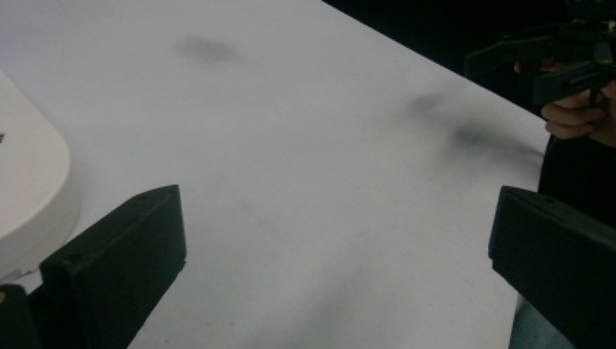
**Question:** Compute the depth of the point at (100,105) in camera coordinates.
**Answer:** 8.6 inches

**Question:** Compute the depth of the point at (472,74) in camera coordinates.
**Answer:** 13.0 inches

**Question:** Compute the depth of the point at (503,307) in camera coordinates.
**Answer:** 7.7 inches

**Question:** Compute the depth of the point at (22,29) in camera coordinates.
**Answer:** 10.0 inches

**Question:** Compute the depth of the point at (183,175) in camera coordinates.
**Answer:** 7.6 inches

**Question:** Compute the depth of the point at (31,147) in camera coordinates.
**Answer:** 5.4 inches

